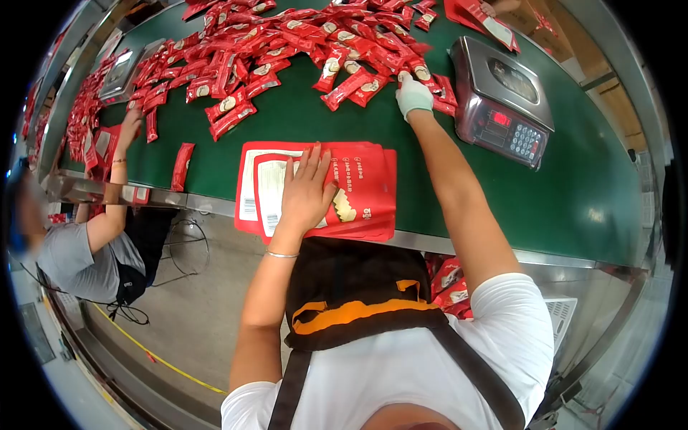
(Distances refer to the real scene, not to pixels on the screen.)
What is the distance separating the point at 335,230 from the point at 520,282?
35.5 cm

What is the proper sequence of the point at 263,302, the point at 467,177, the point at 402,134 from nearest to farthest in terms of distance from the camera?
the point at 467,177 → the point at 263,302 → the point at 402,134

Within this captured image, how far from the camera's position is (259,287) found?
356mm

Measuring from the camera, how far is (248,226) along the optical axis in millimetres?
466

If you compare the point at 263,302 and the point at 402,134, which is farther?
the point at 402,134

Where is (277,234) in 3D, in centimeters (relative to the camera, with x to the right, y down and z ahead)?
(-11.8, 3.6, 38.3)

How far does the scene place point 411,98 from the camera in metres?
0.422

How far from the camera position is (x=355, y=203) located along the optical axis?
41.4 centimetres

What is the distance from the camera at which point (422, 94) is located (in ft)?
1.370

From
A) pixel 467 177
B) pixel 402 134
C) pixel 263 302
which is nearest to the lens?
pixel 467 177

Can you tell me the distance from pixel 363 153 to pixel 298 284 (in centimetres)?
36.0

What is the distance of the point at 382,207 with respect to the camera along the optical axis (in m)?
0.409

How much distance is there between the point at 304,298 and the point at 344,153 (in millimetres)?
357

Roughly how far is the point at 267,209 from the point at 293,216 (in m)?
0.095

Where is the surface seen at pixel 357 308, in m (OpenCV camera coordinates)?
(0.021, 0.131, 0.291)

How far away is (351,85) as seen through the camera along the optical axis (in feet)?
1.510

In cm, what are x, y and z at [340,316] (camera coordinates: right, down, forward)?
(-0.3, 14.3, 28.7)

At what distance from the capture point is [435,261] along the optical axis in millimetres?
661

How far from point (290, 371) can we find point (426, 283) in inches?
17.30

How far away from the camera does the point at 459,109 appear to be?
45.5cm

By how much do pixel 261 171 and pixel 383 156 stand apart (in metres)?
0.264

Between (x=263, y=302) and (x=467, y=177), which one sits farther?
(x=263, y=302)
